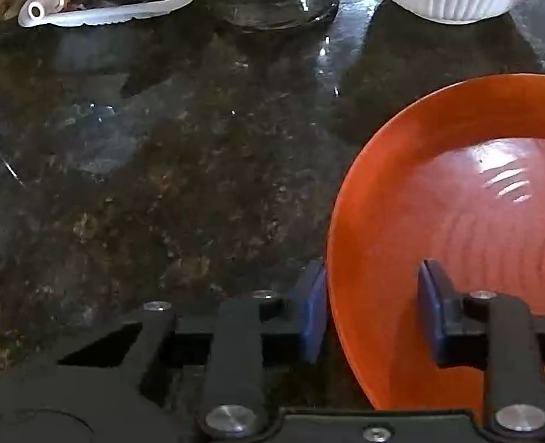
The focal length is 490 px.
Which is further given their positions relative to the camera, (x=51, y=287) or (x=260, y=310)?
(x=51, y=287)

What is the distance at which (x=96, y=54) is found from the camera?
0.28 metres

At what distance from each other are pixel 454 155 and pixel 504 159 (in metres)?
0.02

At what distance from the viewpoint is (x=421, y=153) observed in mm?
196

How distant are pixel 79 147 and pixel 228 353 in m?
0.19

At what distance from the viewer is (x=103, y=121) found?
0.24 m

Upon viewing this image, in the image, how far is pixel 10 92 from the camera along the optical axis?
0.27 metres

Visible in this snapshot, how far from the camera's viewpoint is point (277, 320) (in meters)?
0.10

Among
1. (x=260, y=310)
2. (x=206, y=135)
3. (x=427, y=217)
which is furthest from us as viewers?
(x=206, y=135)

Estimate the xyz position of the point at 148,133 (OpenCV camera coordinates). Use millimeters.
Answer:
(-62, -41, 236)

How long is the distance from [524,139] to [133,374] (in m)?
0.19

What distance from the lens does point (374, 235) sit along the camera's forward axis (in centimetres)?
17.9

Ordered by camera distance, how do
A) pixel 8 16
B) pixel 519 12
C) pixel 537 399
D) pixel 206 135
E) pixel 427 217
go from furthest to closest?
pixel 8 16 > pixel 519 12 > pixel 206 135 > pixel 427 217 > pixel 537 399

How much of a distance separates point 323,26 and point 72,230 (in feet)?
0.58

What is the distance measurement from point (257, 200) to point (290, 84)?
71mm

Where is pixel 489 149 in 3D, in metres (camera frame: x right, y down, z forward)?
(0.093, -0.030, 0.196)

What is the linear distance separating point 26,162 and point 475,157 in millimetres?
222

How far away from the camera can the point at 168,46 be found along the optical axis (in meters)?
0.27

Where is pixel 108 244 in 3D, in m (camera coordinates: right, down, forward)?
(-0.071, 0.011, 0.205)

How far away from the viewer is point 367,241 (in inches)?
7.00

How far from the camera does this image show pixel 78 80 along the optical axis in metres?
0.27

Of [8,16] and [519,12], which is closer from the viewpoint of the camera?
[519,12]

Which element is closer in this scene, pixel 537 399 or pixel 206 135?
pixel 537 399
